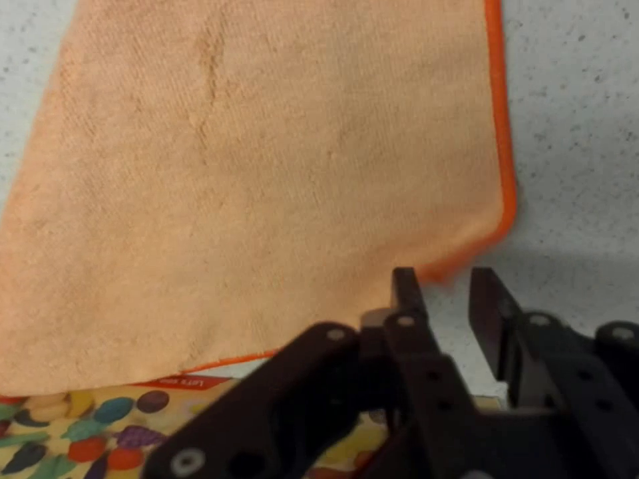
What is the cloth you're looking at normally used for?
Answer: A cloth like this is normally used for wiping and drying things.
Of pixel (519, 77) and pixel (579, 220), which has the smaller depth?
Answer: The nearer one is pixel (519, 77).
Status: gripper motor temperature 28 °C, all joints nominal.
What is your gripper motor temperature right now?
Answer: My gripper motor temperature is 28 °C.
Estimate the camera's range to the towel at (267, 165).
Answer: The towel at (267, 165) sits about 21.7 cm away.
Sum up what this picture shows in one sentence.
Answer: A dark gripper is near the corner of a peach-orange cloth on a speckled surface, with a colorful printed item below it.
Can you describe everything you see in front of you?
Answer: A peach-orange cloth with a brighter orange edge lies on a pale, speckled surface. Dark gripper fingers reach in from the bottom right, close to a corner of the cloth. At the bottom left there is a colorful item printed with fruit-like shapes on yellow.
